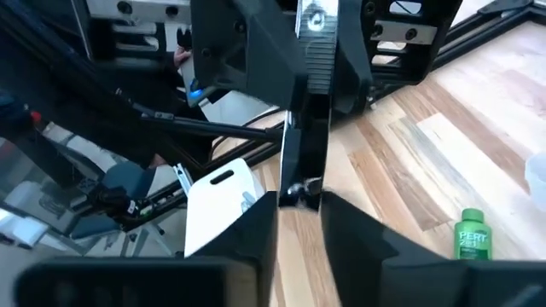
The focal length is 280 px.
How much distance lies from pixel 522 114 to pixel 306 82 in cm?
49.6

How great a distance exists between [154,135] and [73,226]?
1506 millimetres

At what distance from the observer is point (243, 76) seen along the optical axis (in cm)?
11.6

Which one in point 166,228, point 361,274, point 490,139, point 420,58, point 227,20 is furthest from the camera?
point 166,228

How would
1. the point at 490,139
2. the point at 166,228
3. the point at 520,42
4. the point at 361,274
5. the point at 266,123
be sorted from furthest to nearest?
the point at 166,228 → the point at 266,123 → the point at 520,42 → the point at 490,139 → the point at 361,274

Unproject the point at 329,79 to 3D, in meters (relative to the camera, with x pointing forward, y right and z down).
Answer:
(0.090, 0.018, -0.025)

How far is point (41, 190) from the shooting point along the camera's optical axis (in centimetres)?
164.3

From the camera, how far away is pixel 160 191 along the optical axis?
742 mm

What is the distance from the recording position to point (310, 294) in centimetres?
40.3

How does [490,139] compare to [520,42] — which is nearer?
[490,139]

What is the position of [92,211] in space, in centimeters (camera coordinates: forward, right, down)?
(64.2, -42.3, 13.0)

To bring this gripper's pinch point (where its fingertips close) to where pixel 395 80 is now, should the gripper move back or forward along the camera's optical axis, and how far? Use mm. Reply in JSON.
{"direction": "forward", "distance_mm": 53}

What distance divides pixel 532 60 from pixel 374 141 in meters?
0.283

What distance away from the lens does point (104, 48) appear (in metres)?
0.137

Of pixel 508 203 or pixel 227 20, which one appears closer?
pixel 227 20

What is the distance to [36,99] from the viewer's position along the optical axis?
482 mm

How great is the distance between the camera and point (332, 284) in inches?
15.61

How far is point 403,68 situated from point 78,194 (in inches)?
27.71

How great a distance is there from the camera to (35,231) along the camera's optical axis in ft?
4.022

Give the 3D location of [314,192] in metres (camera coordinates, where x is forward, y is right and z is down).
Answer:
(0.105, 0.015, 0.014)

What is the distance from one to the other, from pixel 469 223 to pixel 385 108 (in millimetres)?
283

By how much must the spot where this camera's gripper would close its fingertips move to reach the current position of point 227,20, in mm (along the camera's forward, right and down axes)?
(9, -30, -77)

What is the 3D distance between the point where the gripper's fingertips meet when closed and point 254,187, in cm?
41.7

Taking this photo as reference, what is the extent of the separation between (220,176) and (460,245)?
1.383 ft

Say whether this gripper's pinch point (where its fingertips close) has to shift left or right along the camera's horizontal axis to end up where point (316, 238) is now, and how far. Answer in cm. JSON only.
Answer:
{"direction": "right", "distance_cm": 5.9}

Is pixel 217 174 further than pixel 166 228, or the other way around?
pixel 166 228

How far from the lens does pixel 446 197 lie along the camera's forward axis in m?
0.391
